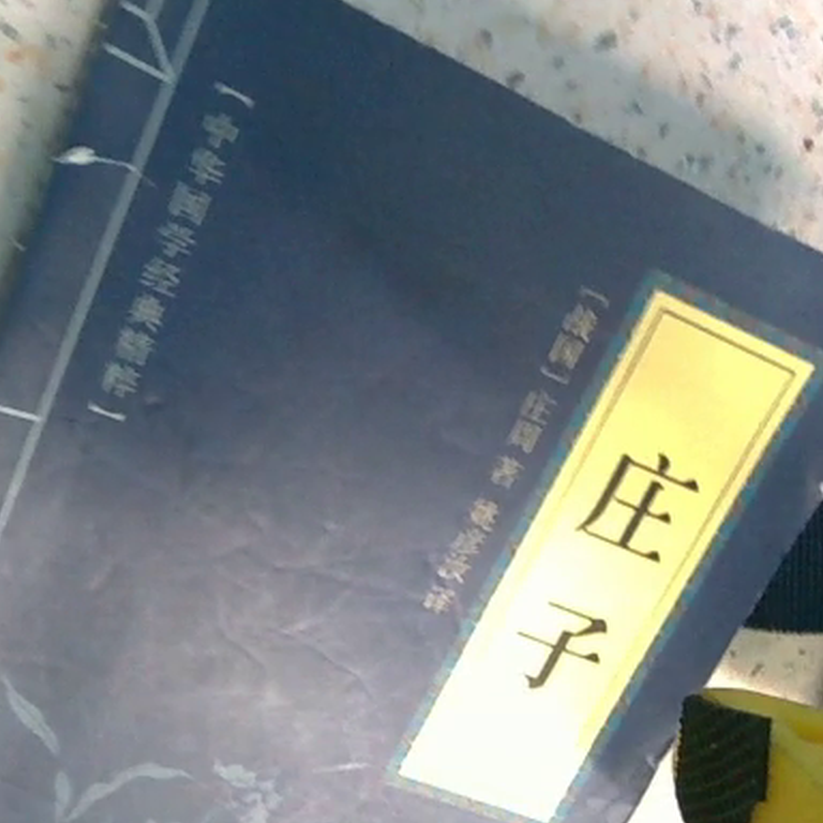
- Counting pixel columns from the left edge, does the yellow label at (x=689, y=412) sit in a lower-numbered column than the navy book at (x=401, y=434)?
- No.
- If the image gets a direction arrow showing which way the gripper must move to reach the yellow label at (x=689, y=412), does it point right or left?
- Right.
